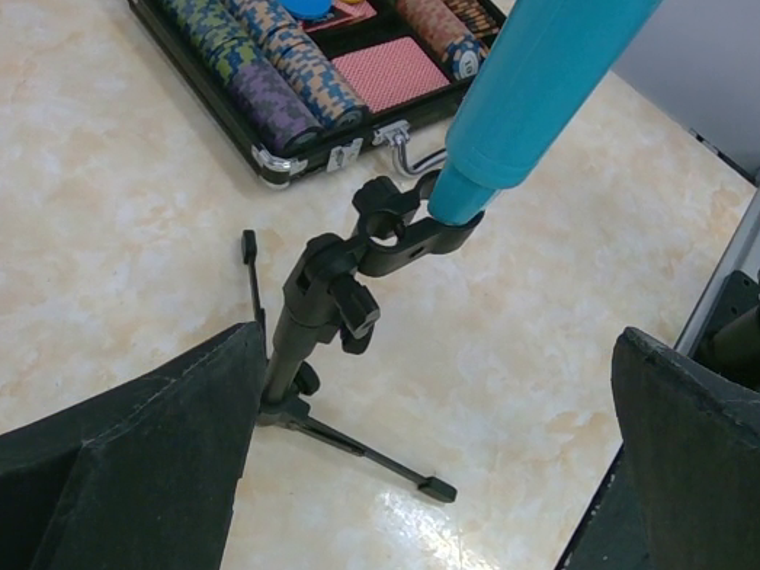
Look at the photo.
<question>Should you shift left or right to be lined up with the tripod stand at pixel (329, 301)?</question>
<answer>left</answer>
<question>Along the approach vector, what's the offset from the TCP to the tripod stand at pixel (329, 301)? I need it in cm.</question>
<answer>5.2</answer>
